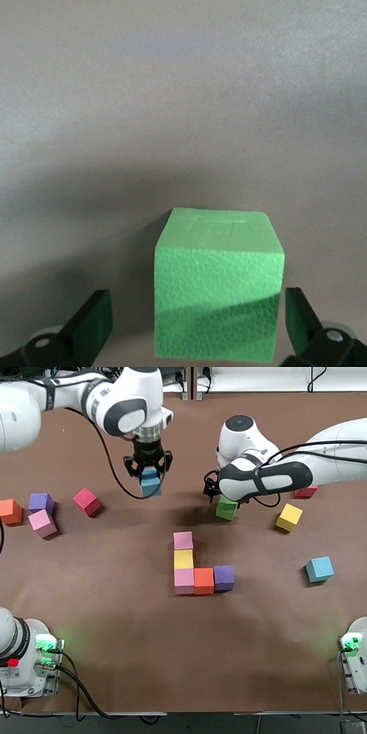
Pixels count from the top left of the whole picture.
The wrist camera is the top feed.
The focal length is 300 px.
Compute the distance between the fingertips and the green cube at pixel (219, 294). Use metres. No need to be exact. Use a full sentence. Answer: The separation between the fingertips and the green cube at pixel (219, 294) measures 0.03 meters.
